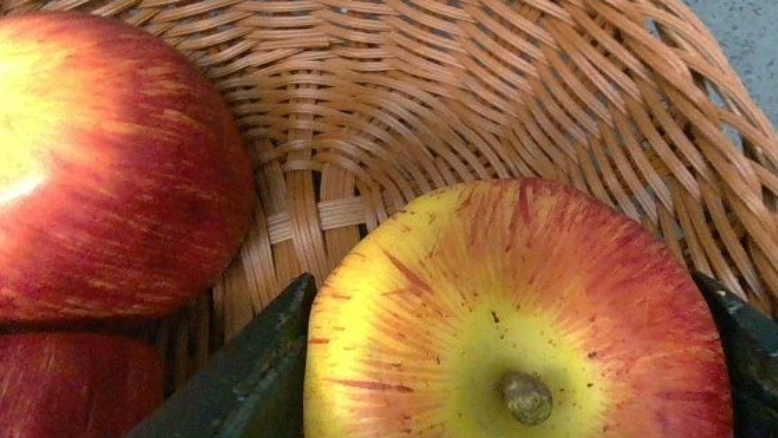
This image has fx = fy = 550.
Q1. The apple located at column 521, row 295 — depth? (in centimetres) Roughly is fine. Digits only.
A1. 8

